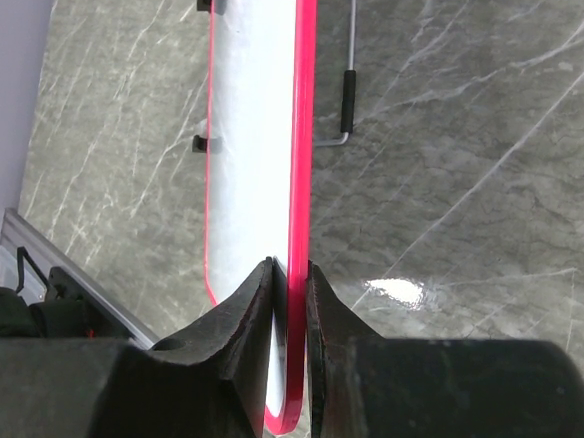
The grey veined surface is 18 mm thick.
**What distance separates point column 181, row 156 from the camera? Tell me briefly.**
Roughly 45.5 centimetres from the viewpoint.

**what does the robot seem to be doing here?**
gripping and handling a flat board

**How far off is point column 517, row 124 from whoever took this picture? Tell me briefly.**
That's 26.7 centimetres.

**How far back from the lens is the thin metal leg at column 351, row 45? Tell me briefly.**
It's about 33.5 centimetres away.

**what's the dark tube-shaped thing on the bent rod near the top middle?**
a black sleeve or grip

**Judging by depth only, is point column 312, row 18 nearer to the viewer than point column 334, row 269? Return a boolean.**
true

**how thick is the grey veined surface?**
18 mm

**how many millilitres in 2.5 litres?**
2500 ml

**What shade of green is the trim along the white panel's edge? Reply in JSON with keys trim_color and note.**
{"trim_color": "pinkish red", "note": "the trim isn't green"}

